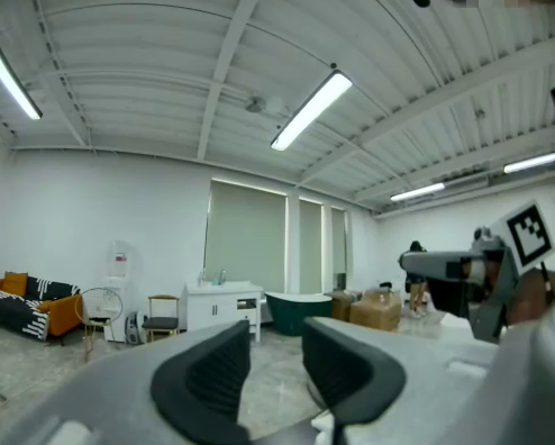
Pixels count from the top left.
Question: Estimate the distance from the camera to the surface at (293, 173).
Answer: 3.28 m

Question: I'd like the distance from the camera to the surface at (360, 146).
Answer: 2.12 m

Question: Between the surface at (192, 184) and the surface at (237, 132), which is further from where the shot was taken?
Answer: The surface at (192, 184)

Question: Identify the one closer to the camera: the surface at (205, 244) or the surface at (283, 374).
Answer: The surface at (283, 374)

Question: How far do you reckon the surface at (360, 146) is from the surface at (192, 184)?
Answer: 2.56 m

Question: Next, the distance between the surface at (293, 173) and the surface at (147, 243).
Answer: 2.77 m

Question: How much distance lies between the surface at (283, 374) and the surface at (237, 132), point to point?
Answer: 2.95 m

